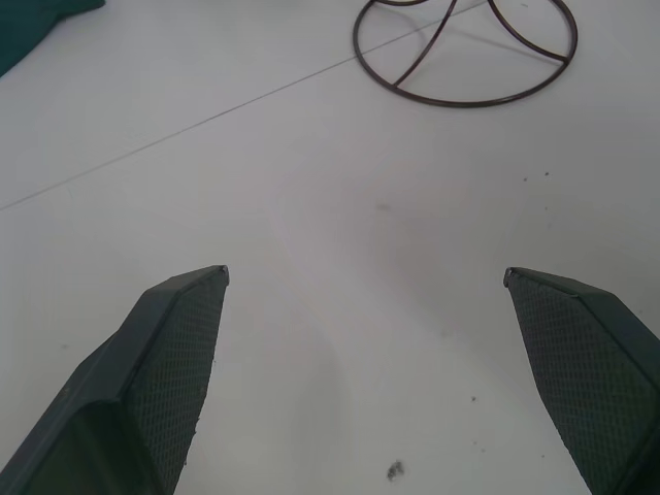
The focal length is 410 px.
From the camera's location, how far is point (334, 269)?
0.21 metres

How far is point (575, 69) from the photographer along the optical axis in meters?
0.26

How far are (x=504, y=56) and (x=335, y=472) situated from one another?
0.907 feet

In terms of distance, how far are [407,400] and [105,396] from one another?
14.3 cm

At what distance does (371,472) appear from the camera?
165 millimetres

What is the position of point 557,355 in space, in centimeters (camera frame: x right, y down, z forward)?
(4.5, 2.1, 8.0)

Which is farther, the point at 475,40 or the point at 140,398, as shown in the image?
the point at 475,40

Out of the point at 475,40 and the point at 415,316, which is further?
the point at 475,40

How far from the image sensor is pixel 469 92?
265 millimetres

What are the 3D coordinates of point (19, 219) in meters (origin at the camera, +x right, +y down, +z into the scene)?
(-0.204, -0.021, 0.266)

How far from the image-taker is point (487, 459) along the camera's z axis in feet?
0.50

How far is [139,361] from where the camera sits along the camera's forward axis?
0.06 m

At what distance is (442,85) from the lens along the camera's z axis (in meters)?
0.27

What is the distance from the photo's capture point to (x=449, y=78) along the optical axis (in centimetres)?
27.3

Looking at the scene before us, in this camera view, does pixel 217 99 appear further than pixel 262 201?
Yes

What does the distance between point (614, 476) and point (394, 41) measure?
0.992 feet

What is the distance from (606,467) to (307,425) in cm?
12.9

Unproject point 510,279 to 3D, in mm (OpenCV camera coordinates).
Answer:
(45, 7, 99)

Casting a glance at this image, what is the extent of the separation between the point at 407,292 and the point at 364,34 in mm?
215

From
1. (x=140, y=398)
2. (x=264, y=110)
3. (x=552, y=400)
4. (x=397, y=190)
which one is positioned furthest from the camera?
(x=264, y=110)

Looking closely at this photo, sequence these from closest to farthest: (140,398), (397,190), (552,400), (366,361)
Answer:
(140,398) < (552,400) < (366,361) < (397,190)

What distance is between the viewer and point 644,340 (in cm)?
6.4

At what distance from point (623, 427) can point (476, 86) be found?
9.86 inches
